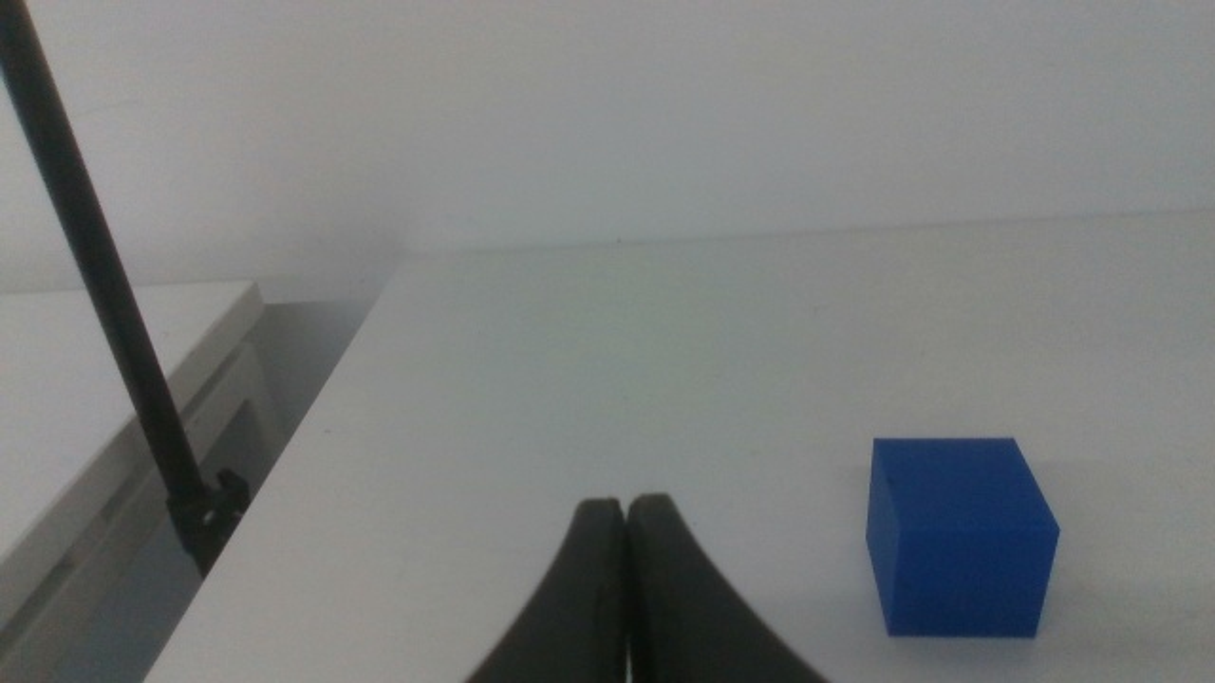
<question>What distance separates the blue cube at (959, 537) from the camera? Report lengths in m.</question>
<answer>0.281 m</answer>
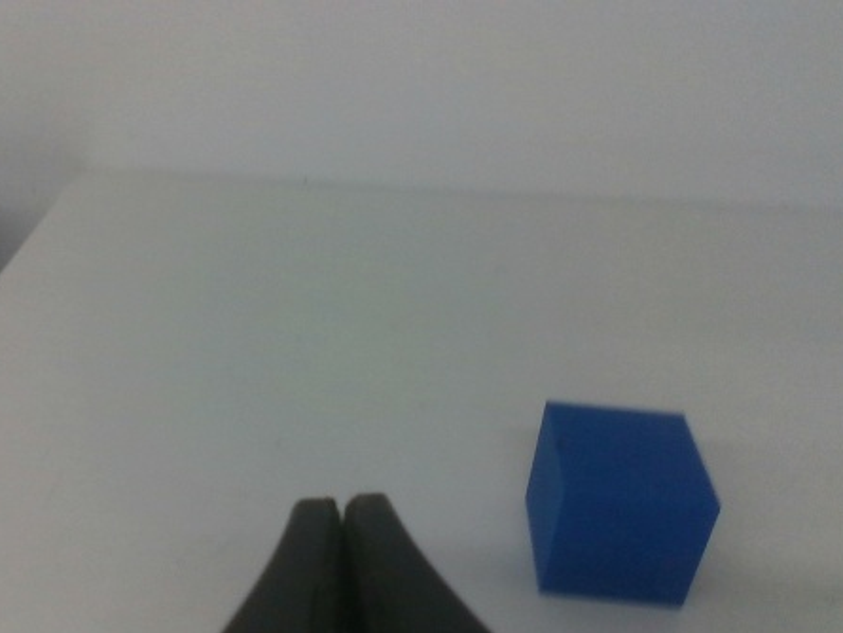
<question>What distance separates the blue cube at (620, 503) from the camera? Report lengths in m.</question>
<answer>0.281 m</answer>
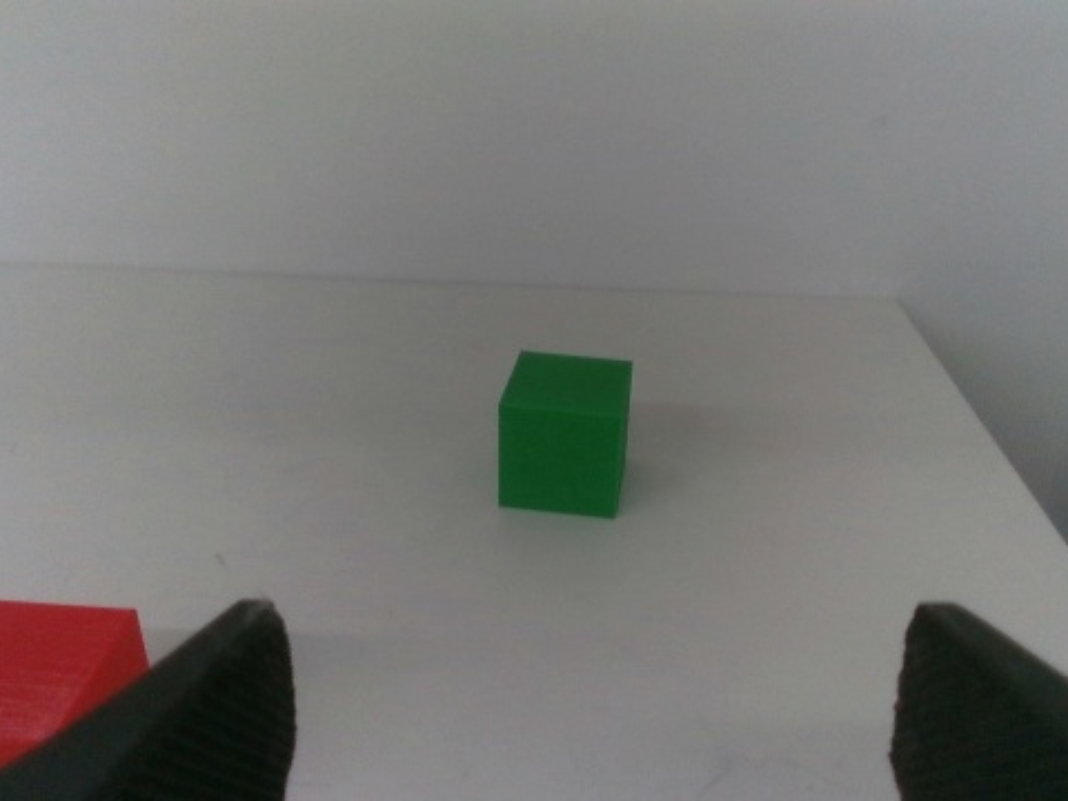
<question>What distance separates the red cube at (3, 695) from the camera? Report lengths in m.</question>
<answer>0.267 m</answer>
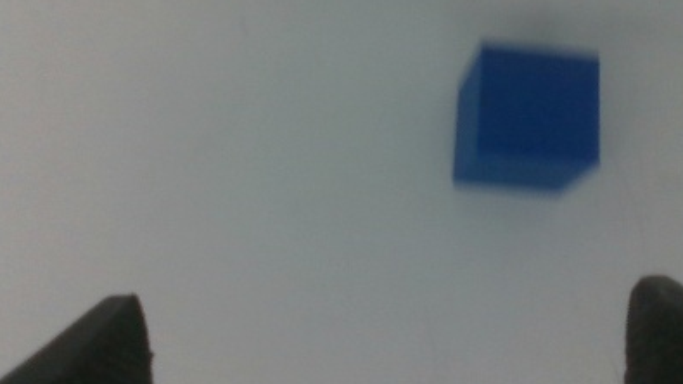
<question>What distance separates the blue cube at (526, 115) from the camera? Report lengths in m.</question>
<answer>0.308 m</answer>
